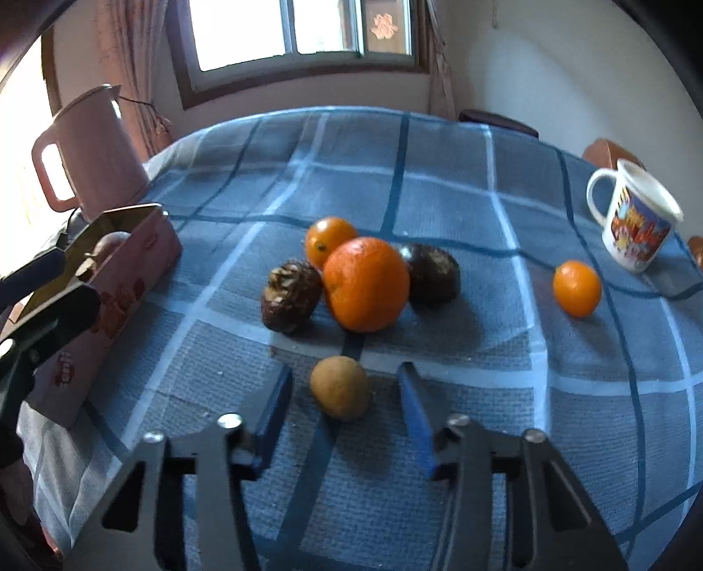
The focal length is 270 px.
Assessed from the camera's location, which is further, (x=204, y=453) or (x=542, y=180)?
(x=542, y=180)

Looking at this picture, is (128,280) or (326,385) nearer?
(326,385)

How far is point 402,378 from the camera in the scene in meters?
0.11

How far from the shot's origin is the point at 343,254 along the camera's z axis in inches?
5.03

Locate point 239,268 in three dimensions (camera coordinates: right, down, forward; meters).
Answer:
(-0.074, -0.023, 0.182)

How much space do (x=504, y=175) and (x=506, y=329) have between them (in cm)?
20.6

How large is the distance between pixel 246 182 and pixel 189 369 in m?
0.23

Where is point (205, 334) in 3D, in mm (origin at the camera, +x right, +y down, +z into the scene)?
(-83, 21, 146)

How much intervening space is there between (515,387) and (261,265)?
6.94 inches

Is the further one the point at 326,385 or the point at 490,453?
the point at 326,385

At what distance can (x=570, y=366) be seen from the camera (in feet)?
0.38

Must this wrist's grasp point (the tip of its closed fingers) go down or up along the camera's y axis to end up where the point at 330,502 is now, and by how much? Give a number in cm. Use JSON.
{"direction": "down", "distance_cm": 4.8}

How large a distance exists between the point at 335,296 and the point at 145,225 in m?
0.17

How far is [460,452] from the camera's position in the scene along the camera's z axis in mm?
61

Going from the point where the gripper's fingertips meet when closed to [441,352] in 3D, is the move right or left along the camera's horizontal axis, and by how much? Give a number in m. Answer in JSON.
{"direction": "right", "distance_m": 0.050}

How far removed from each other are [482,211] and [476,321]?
13.1 centimetres

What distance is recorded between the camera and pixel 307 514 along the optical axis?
0.282 ft

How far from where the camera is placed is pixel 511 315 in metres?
0.14

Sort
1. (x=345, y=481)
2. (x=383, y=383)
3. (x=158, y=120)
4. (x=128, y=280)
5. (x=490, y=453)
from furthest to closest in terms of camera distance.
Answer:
(x=158, y=120) → (x=128, y=280) → (x=383, y=383) → (x=345, y=481) → (x=490, y=453)

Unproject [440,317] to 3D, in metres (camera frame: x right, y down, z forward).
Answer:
(0.055, 0.010, 0.146)

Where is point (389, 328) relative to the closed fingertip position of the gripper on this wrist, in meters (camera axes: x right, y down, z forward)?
(0.024, -0.021, 0.015)

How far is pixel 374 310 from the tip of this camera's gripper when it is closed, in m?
0.04

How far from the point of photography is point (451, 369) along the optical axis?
12.6 cm

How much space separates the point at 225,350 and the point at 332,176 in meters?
0.20

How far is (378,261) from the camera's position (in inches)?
4.76

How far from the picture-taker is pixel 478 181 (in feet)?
0.80

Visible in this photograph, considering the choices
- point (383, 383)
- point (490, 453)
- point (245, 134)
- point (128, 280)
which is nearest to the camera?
point (490, 453)
